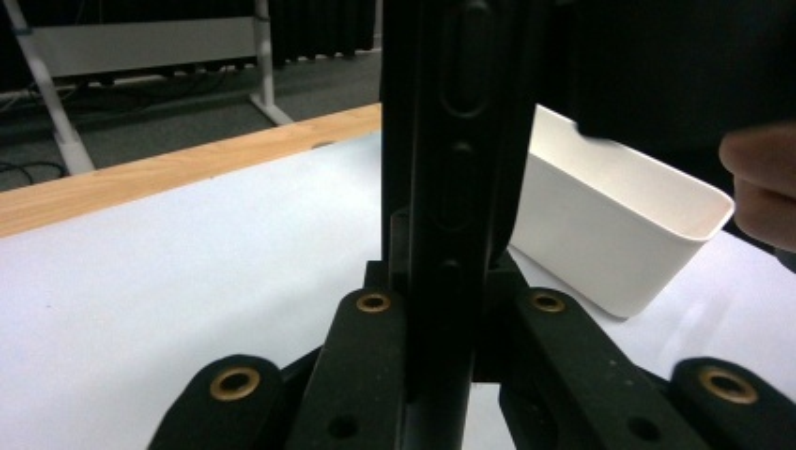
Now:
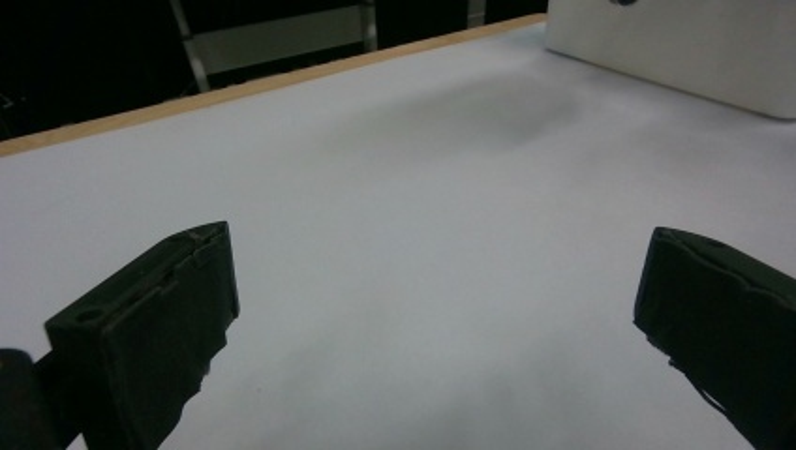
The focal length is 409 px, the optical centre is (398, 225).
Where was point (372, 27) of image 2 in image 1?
[267, 43]
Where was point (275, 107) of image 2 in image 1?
[29, 272]
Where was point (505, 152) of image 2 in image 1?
hidden
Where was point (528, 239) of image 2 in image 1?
out of view
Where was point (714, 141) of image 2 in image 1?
hidden
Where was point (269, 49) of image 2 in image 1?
[140, 55]
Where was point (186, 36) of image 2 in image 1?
[22, 30]
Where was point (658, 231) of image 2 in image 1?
on the gripper
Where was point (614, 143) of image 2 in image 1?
hidden
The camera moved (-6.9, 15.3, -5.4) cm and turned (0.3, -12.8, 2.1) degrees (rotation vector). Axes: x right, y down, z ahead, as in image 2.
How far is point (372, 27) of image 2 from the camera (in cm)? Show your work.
Same point in image 1: (267, 43)
Lens distortion: small
Without the rotation = (267, 43) rotated by (-0.3, 12.8, -2.1) degrees = (357, 57)
Shift in y = 57 - 27 = 30 px
Pixels from centre = 57 - 225 = -168 px
Depth = (focal length * move down - pixels from centre * move ahead) / shift = (409 * 15.3 - (-168) * (-5.4)) / 30 = (6257.7 - 907.2) / 30 = 5350.5 / 30 = 178.3 cm
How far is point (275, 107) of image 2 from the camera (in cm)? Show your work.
Same point in image 1: (29, 272)
Lens distortion: small
Without the rotation = (29, 272) rotated by (-0.3, 12.8, -2.1) degrees = (170, 277)
Shift in y = 277 - 107 = 170 px
Pixels from centre = 277 - 225 = 52 px
Depth = (focal length * move down - pixels from centre * move ahead) / shift = (409 * 15.3 - 52 * (-5.4)) / 170 = (6257.7 - (-280.8)) / 170 = 6538.5 / 170 = 38.5 cm
